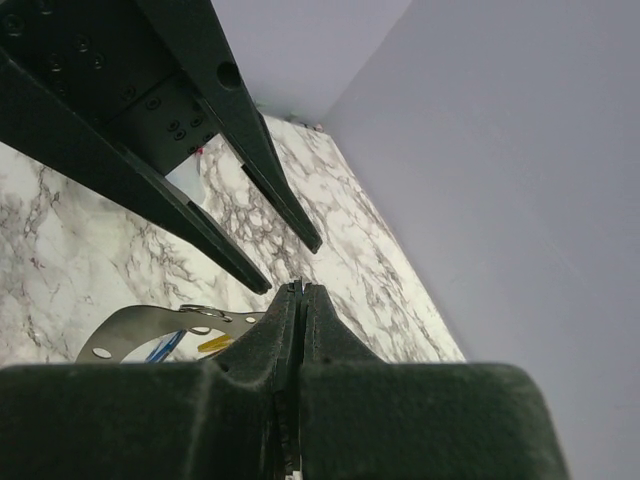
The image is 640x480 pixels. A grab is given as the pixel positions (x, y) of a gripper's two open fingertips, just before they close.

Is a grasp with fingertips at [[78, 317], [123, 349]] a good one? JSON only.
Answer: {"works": true}

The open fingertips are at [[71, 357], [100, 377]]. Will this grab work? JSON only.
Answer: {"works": false, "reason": "slips"}

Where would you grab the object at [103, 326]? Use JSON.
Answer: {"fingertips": [[90, 319], [118, 339]]}

